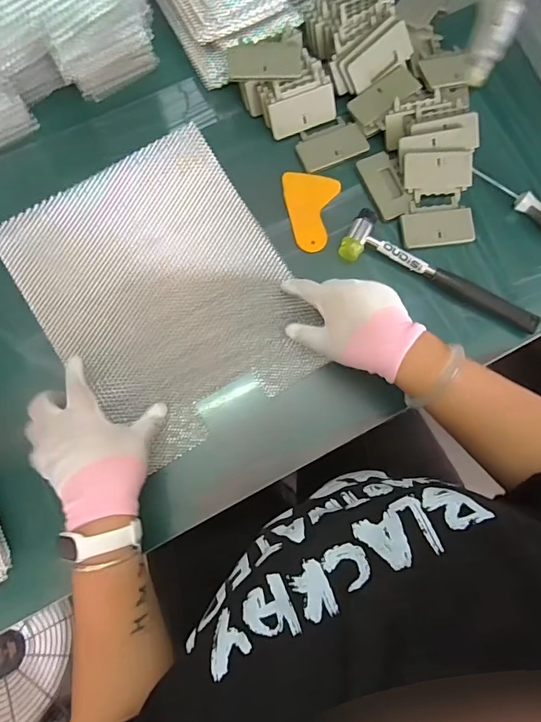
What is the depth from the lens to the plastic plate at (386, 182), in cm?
54.7
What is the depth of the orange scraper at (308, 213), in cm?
54.3
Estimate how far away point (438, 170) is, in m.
0.539
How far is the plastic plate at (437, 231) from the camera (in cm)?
53.5
